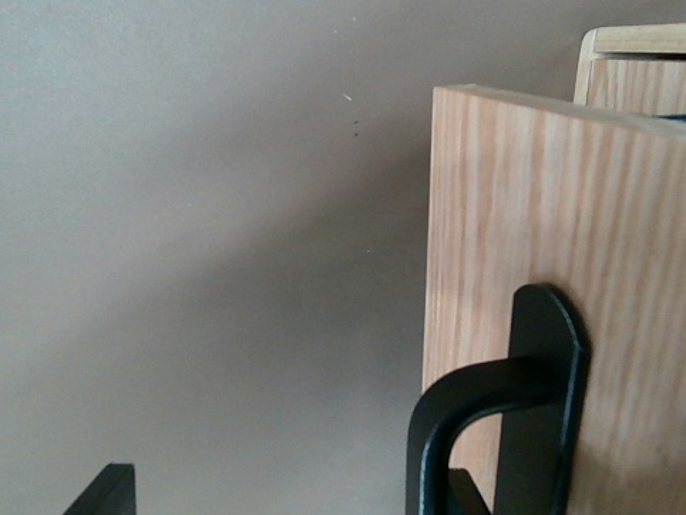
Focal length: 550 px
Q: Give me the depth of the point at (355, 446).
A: Roughly 43.9cm.
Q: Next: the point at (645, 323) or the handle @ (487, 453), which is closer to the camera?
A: The point at (645, 323), it seems.
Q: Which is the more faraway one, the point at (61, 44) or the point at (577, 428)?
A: The farther one is the point at (61, 44).
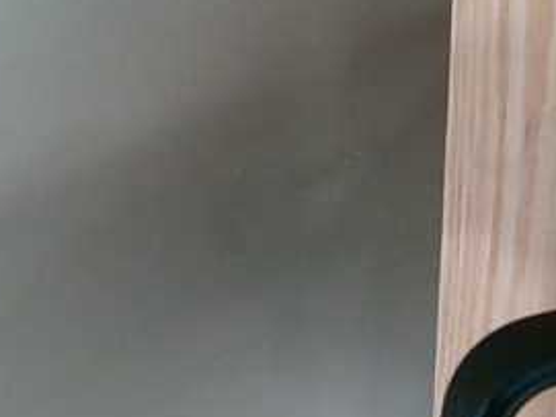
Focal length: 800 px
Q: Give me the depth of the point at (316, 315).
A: Roughly 41.1cm.
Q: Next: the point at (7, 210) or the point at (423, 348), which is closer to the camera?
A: The point at (7, 210), it seems.
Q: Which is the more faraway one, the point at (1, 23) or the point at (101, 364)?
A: The farther one is the point at (101, 364).
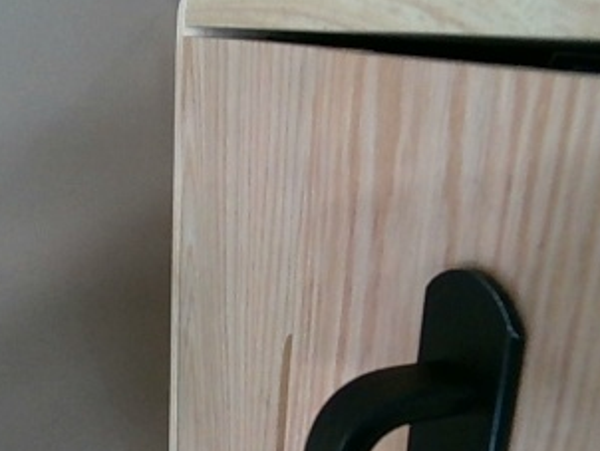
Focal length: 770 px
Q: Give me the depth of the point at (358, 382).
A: Roughly 14.9cm.
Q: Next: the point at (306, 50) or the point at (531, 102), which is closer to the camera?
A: The point at (531, 102), it seems.
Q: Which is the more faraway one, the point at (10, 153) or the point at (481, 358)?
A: The farther one is the point at (10, 153).
